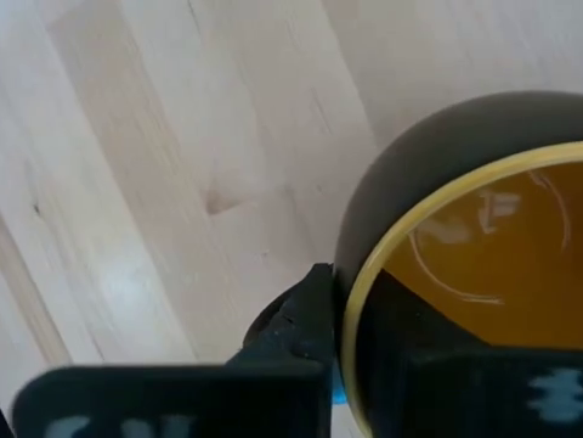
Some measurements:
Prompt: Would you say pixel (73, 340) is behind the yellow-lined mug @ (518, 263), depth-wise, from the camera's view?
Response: yes

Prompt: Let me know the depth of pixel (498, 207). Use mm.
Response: 142 mm.

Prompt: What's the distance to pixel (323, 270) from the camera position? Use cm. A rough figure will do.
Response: Pixel (323, 270) sits about 10 cm away.

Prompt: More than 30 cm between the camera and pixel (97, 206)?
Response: no

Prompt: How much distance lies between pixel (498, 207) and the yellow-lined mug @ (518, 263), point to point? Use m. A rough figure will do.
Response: Looks like 0.02 m.

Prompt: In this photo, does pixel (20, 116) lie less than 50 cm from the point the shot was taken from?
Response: yes

